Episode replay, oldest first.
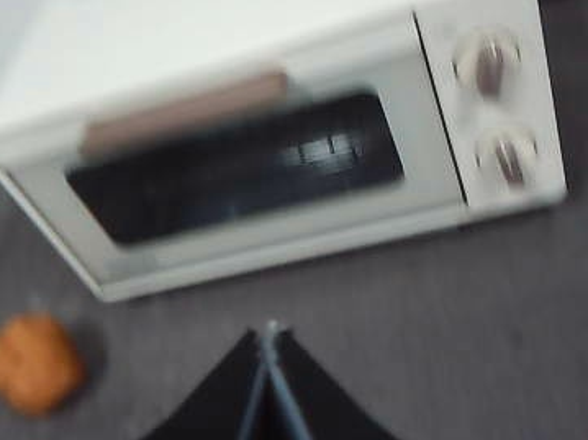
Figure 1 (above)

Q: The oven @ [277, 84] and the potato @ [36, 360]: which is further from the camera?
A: The potato.
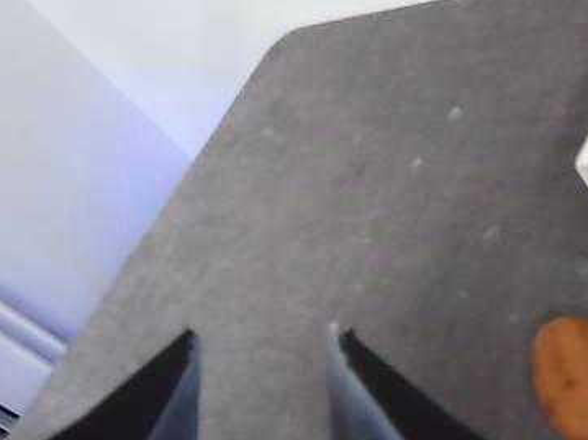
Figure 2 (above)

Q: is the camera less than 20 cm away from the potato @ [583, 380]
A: Nope.
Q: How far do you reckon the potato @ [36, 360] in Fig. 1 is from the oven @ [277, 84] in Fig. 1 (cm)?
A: 27.0 cm.
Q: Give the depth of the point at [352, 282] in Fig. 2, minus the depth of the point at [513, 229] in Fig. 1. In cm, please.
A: 18.5 cm.
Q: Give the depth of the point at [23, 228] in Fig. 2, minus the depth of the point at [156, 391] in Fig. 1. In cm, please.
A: 81.2 cm.
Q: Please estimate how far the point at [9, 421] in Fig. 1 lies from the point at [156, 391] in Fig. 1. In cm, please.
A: 12.4 cm.
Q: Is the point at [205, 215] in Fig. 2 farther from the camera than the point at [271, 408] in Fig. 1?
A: Yep.
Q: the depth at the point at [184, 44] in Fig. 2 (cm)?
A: 126.1 cm.
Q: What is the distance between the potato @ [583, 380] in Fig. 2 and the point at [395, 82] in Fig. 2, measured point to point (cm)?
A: 49.0 cm.
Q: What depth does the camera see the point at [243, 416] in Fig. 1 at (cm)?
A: 9.6 cm.
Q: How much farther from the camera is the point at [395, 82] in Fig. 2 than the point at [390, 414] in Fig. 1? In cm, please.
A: 41.5 cm.
